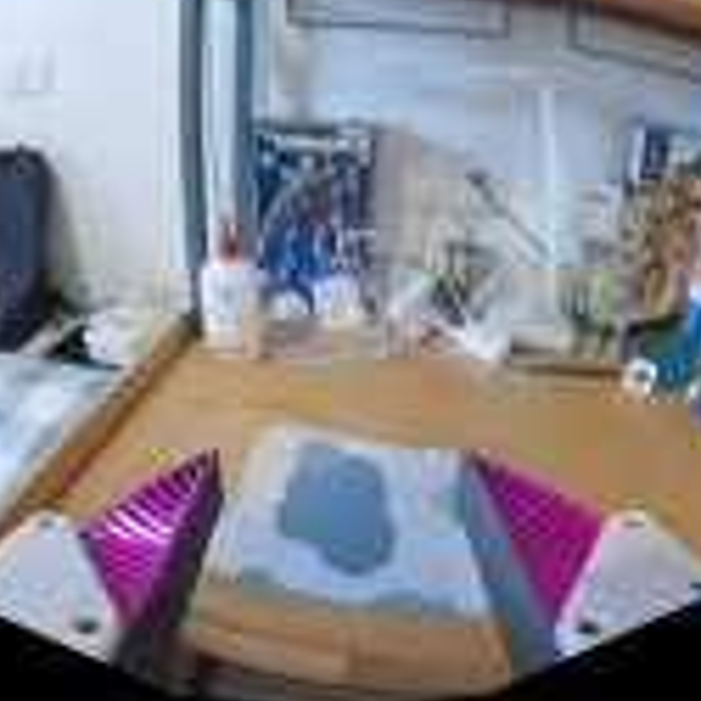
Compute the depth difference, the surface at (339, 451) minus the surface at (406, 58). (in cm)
-11.9 centimetres.
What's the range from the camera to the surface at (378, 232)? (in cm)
83.1 centimetres.
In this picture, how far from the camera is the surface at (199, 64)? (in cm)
52.8 centimetres.
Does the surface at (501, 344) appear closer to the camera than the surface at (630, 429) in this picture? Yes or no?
No.
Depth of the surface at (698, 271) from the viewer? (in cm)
68.0 centimetres.
